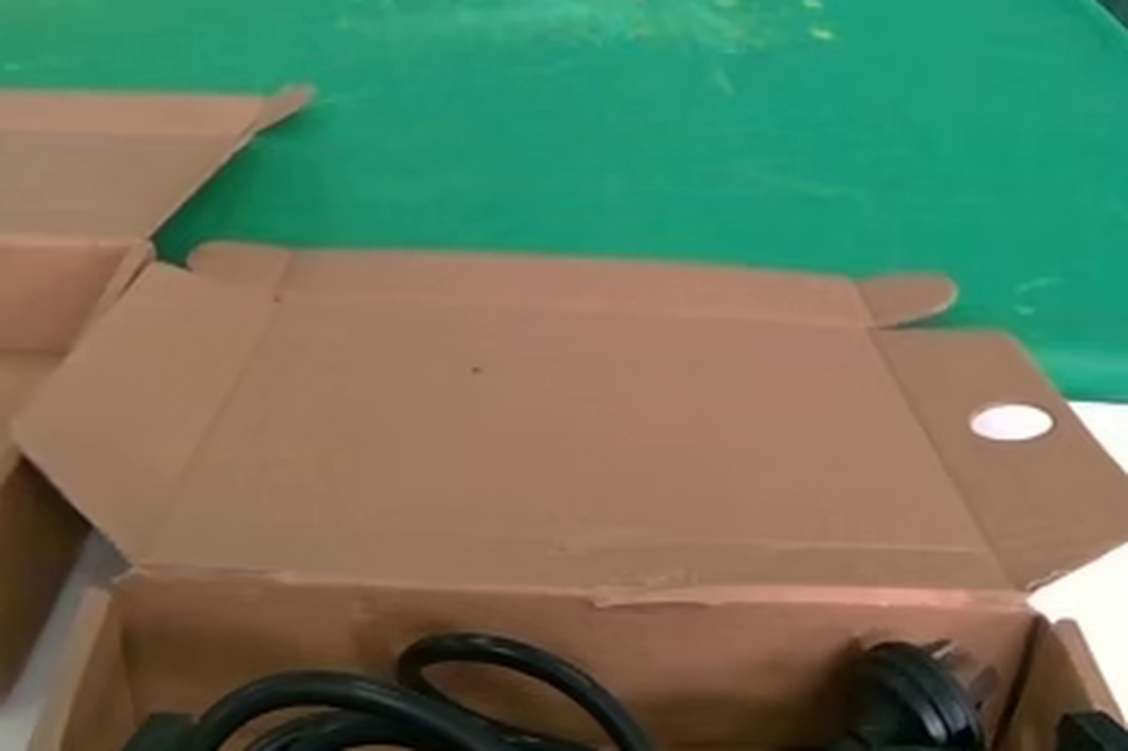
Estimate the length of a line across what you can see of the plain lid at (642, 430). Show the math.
True span: about 32.0 cm
Edges: (37, 401), (1104, 453)
Apparent span = sqrt((1104 - 37)^2 + (453 - 401)^2) = 1068 px
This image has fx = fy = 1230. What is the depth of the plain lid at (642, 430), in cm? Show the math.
Depth = focal length * true span / apparent span = 1230 * 32.0 / 1068 = 36.9 cm
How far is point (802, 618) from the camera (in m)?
0.315
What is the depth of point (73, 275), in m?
0.460
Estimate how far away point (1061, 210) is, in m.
0.570
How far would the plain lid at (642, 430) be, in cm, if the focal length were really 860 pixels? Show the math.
Depth = focal length * true span / apparent span = 860 * 32.0 / 1068 = 25.8 cm
